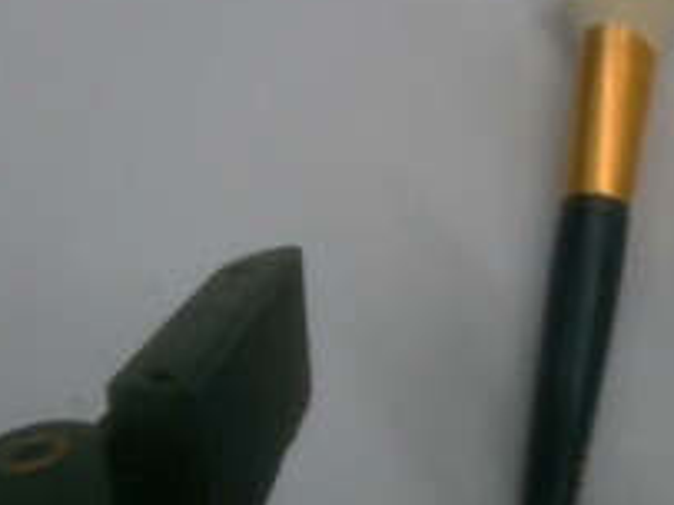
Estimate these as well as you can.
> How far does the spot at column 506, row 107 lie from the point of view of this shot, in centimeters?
18.2 cm
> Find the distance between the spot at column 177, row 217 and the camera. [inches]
7.0 in
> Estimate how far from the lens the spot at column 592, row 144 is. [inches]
6.2 in
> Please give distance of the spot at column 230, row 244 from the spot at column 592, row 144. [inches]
3.4 in
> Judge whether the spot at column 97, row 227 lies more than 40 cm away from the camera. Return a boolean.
false
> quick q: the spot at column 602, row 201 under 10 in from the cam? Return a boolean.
true
